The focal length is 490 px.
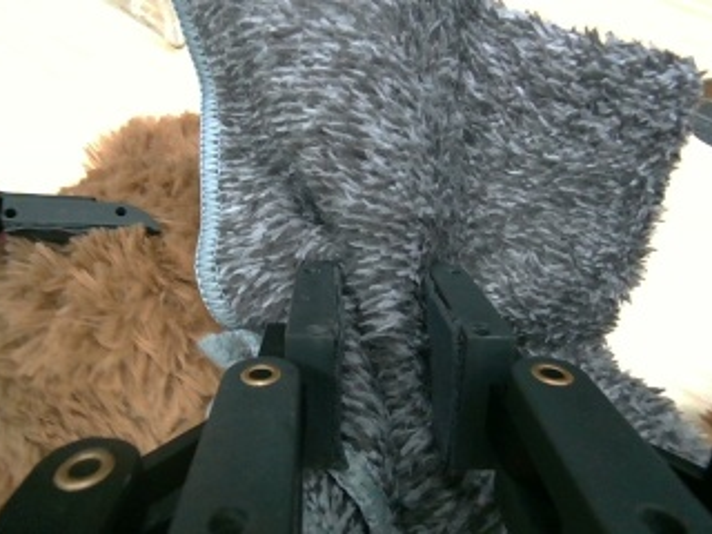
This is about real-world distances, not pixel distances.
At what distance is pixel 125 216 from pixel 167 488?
86 millimetres

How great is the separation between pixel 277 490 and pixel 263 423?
1.1cm

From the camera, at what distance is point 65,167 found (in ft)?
0.854

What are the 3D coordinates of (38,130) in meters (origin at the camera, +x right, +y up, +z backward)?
(-0.183, 0.079, -0.269)

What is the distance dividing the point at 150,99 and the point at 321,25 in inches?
8.60

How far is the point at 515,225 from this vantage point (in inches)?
4.75

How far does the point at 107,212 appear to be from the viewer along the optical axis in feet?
0.417

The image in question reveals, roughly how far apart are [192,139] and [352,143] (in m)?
0.079

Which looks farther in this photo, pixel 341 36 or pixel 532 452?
pixel 341 36

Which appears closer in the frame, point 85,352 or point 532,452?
point 532,452

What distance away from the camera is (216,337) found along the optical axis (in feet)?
0.323

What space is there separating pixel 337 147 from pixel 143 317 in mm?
60

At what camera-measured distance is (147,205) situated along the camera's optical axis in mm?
135

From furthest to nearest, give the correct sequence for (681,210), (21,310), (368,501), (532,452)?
(681,210) > (21,310) > (368,501) > (532,452)

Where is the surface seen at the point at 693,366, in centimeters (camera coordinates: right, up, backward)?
(15.1, -4.4, -22.2)

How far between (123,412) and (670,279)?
0.243 metres

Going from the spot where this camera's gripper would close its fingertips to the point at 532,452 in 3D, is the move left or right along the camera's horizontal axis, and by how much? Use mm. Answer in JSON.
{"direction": "right", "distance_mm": 19}

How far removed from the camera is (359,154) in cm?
9.8

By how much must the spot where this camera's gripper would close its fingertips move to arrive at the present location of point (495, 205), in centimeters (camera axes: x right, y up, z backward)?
(3.1, 2.2, -1.0)

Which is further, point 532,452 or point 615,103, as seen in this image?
point 615,103

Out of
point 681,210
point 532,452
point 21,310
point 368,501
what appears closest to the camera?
point 532,452

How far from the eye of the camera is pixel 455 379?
0.079 m

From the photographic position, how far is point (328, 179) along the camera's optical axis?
0.319ft

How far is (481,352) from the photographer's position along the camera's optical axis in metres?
0.076

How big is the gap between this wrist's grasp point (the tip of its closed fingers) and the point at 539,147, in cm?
5.7

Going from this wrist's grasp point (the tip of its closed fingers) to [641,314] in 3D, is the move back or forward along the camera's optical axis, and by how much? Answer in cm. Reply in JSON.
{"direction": "forward", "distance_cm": 11.8}

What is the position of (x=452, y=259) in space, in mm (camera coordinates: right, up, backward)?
(23, 2, -115)
